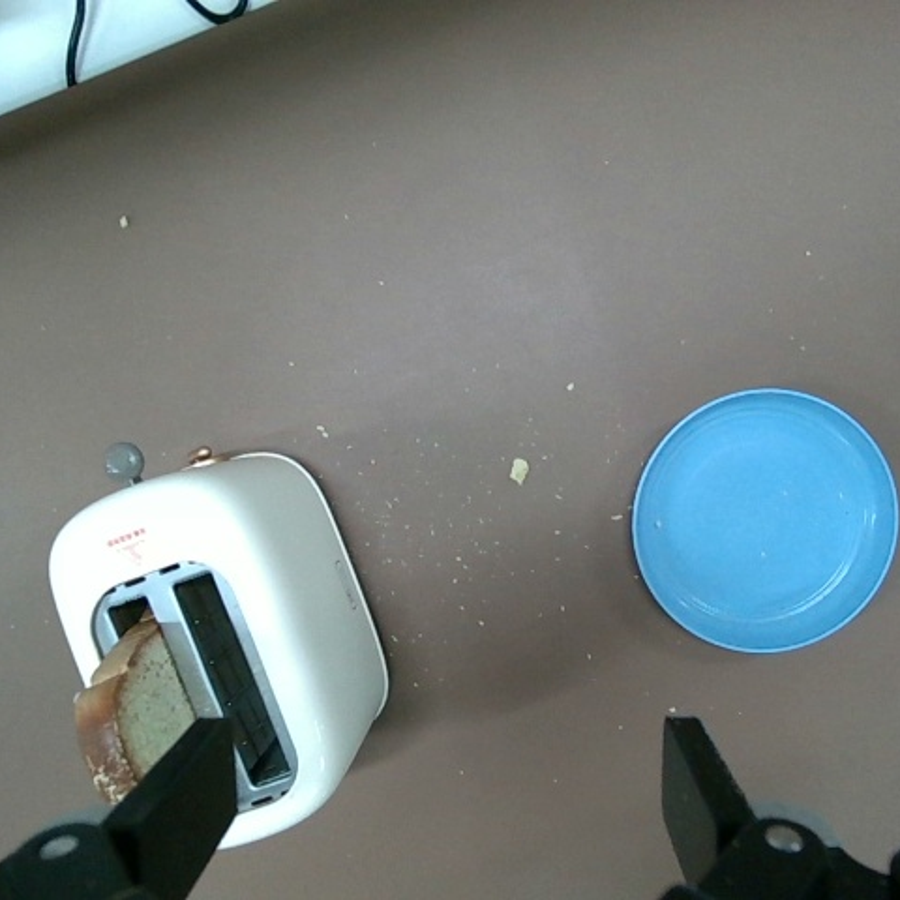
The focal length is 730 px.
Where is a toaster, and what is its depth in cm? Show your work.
Position in the image: (222, 548)
Opposite edges: (160, 477), (297, 822)
Apparent size = √((297 - 160)² + (822 - 477)²) = 371 px
Actual size ≈ 21.5 cm
Distance from the camera = focal length · actual size / apparent size = 730 · 21.5 / 371 = 42.3 cm
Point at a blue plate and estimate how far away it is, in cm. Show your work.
Position in the image: (764, 507)
Opposite edges: (671, 615), (859, 427)
Apparent size = √((859 - 671)² + (615 - 427)²) = 266 px
Actual size ≈ 19.8 cm
Distance from the camera = focal length · actual size / apparent size = 730 · 19.8 / 266 = 54.3 cm
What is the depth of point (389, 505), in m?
0.568
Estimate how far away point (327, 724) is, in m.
0.424
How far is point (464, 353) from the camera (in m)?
0.559
